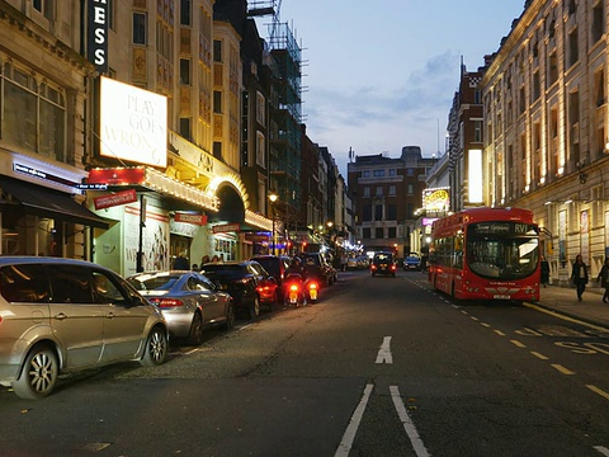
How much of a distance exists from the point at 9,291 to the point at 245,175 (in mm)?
43033

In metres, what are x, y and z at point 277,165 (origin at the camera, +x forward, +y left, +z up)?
(62.96, 2.39, 5.51)

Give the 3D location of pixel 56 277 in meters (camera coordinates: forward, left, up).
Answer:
(9.03, 3.13, -0.62)

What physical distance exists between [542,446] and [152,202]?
2482 centimetres

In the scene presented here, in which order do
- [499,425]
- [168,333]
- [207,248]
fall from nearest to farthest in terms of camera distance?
[499,425] < [168,333] < [207,248]

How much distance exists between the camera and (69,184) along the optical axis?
22040 millimetres

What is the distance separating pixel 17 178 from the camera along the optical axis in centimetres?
1902

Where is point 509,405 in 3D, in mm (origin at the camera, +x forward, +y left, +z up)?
(8091, -2306, -1992)

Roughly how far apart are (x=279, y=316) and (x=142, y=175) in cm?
637

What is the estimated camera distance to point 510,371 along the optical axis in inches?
414

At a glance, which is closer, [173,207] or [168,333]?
[168,333]

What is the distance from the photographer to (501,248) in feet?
78.6

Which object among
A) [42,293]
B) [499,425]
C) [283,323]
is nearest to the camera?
[499,425]

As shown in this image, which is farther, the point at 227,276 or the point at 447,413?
the point at 227,276

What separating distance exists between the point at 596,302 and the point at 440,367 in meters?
17.7

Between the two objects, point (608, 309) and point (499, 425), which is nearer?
point (499, 425)

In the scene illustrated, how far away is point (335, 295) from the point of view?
104 ft

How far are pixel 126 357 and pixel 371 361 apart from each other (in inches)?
150

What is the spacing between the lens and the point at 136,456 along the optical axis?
6004mm

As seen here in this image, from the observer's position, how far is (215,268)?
19.4m

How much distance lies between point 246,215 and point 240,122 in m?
9.73

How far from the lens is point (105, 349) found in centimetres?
967

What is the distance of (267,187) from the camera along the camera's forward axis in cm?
5589
